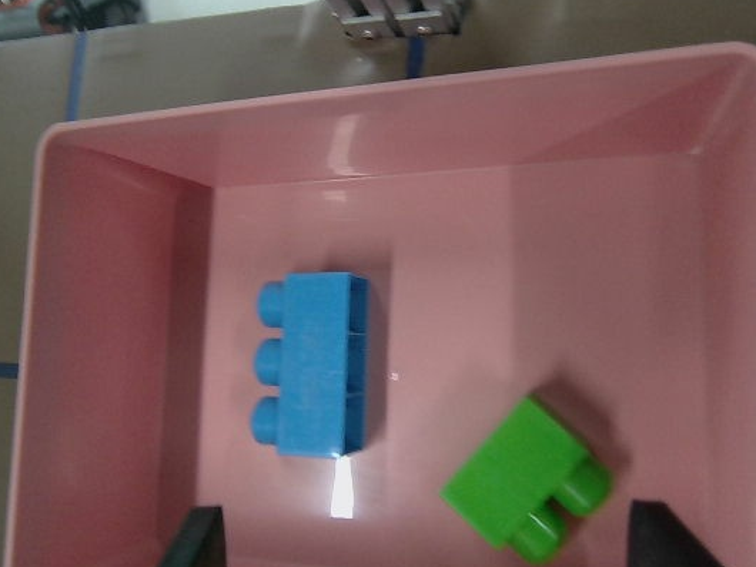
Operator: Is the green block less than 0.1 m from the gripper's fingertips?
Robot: no
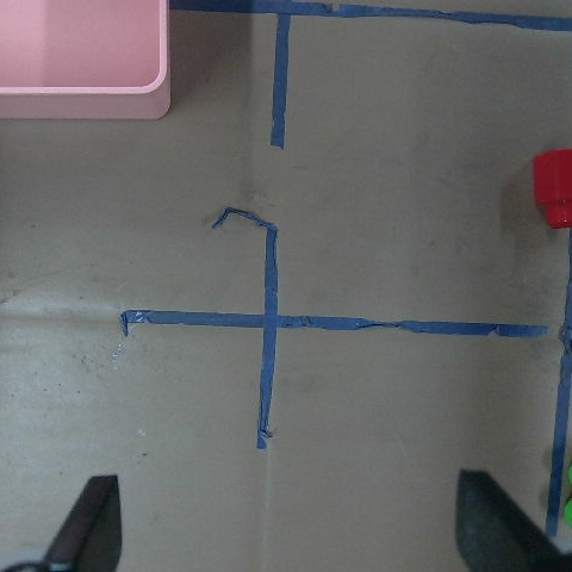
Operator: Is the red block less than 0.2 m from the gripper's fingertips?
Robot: no
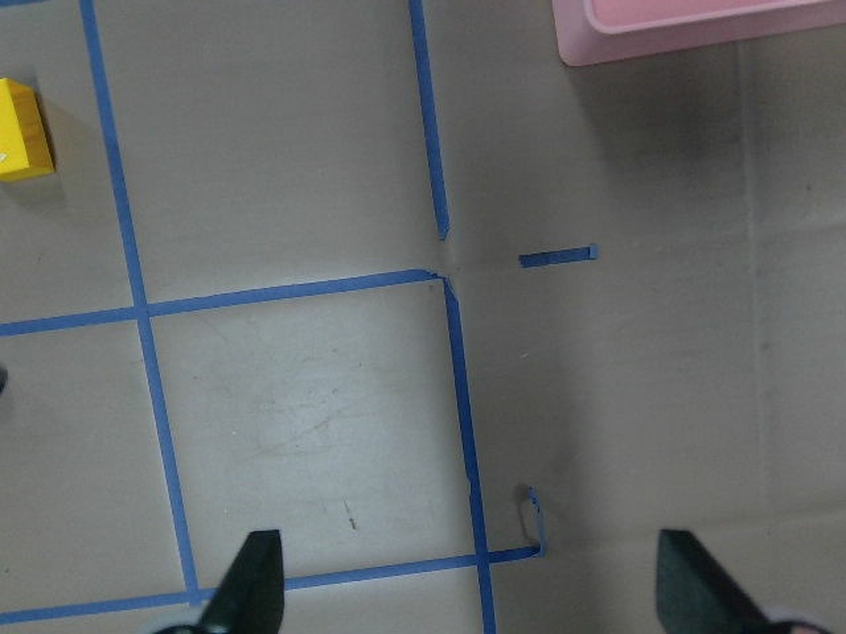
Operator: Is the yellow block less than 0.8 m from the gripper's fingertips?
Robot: yes
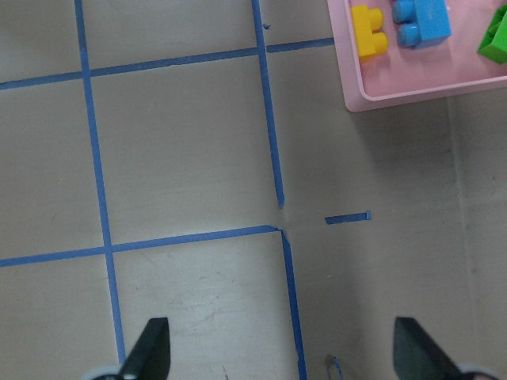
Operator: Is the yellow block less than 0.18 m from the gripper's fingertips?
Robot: no
